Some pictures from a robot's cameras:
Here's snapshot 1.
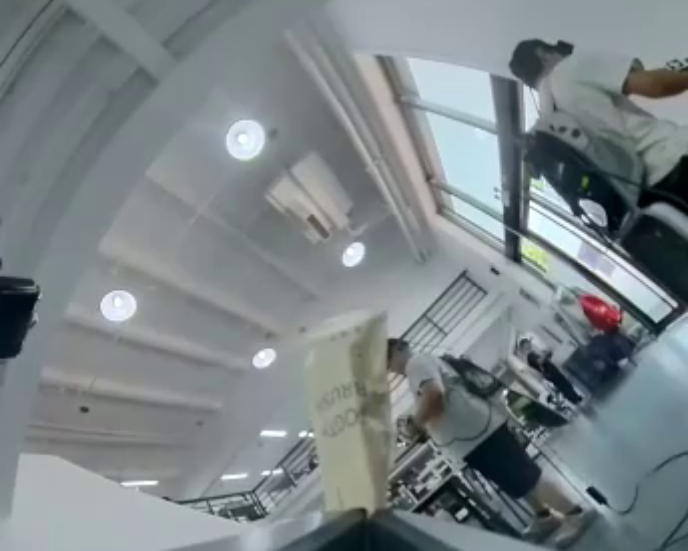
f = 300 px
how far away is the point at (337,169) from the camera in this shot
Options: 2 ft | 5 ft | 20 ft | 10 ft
20 ft
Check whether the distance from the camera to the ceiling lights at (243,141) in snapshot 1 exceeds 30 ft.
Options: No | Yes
No
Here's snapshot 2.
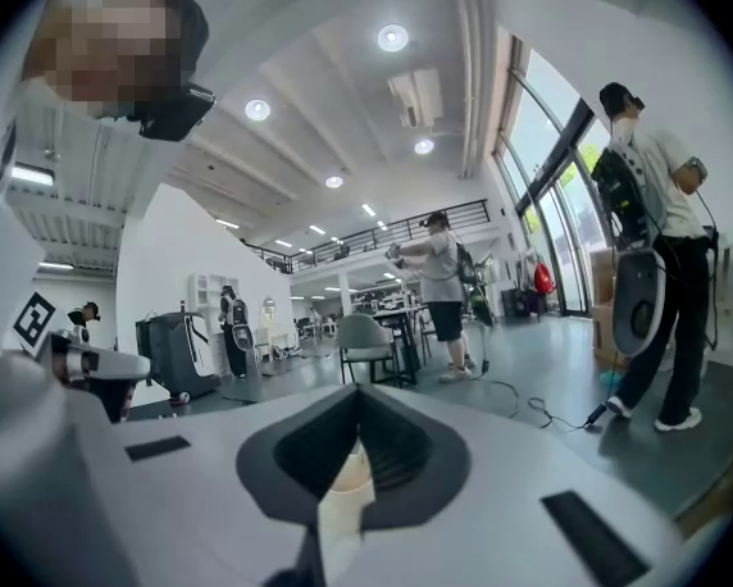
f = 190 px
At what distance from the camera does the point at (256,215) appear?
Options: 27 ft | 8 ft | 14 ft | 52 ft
27 ft
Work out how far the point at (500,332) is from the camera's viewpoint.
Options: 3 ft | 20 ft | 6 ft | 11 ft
11 ft
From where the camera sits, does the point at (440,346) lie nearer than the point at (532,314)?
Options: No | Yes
Yes
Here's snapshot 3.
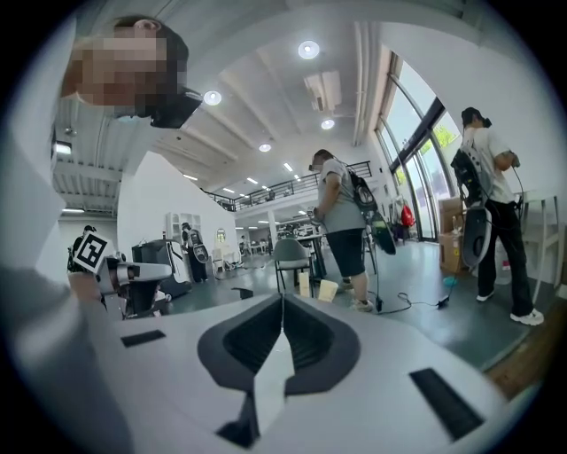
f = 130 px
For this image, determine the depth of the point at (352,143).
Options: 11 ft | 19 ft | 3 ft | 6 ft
19 ft
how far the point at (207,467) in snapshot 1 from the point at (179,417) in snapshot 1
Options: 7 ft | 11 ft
7 ft
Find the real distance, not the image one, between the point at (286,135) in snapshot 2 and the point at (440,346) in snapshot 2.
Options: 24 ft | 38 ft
24 ft
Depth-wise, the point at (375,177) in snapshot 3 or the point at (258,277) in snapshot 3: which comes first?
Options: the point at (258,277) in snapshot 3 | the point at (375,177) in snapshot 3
the point at (258,277) in snapshot 3
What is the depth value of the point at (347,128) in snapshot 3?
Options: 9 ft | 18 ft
18 ft
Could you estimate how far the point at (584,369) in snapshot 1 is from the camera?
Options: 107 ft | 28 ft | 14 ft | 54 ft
14 ft
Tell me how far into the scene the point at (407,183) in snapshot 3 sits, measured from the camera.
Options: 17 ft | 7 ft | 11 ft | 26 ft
11 ft
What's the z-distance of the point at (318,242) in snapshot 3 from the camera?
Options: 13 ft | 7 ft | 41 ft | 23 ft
7 ft
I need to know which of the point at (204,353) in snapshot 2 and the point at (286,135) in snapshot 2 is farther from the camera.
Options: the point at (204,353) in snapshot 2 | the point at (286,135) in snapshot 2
the point at (286,135) in snapshot 2
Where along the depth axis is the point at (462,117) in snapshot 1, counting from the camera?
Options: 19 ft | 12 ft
12 ft
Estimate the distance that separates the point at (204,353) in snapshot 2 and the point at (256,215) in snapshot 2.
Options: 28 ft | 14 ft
28 ft
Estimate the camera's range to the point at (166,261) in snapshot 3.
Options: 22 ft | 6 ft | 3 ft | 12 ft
6 ft
